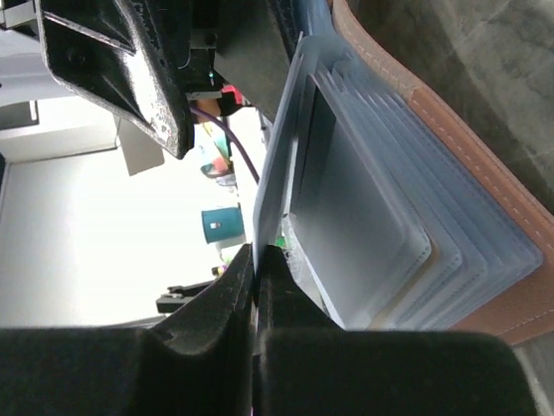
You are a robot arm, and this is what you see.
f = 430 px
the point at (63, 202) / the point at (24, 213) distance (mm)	319
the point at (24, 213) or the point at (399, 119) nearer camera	point at (399, 119)
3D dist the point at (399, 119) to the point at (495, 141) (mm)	25
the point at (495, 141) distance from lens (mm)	107
